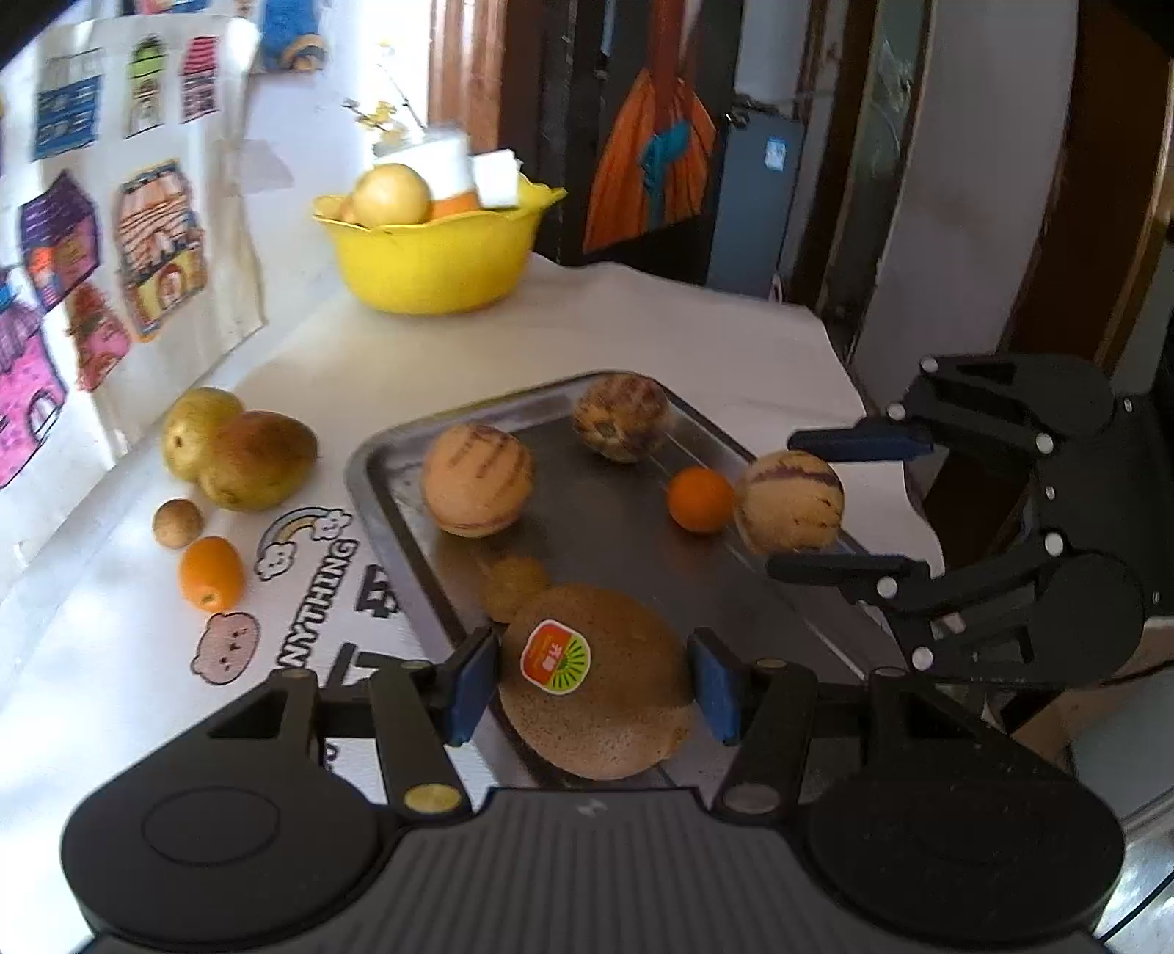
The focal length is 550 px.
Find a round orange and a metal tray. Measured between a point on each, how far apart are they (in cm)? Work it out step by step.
Round orange: pixel (698, 492), depth: about 25.8 cm
Metal tray: pixel (596, 521), depth: about 27.1 cm
Offset in the image plane: about 5.1 cm
Depth offset = 27.1 - 25.8 = 1.3 cm
Straight-line distance = sqrt(offset in the image plane^2 + depth offset^2) = sqrt(5.1^2 + 1.3^2) = 5.3 cm
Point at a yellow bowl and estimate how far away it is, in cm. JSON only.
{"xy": [467, 260], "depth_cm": 37.8}
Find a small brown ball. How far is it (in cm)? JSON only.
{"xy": [177, 525], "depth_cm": 22.0}
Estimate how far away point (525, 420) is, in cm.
32.5
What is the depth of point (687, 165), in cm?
102.9
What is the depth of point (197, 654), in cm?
18.9
